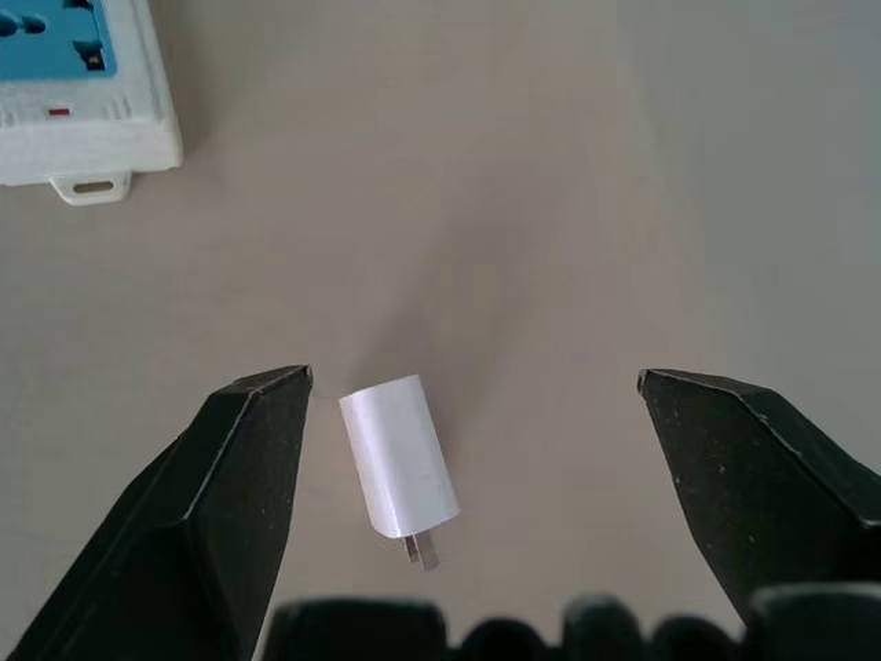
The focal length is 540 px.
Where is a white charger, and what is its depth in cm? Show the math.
Location: (401, 453)
Edge pixels: (362, 489), (447, 464)
Size in the image = sqrt((447 - 362)**2 + (489 - 464)**2) = 89 px
Actual size ~ 3.1 cm
Depth = focal length * actual size / size in the image = 540 * 3.1 / 89 = 18.8 cm
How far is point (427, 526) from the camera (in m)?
0.184
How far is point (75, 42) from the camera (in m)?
0.163
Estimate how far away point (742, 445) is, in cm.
7.4
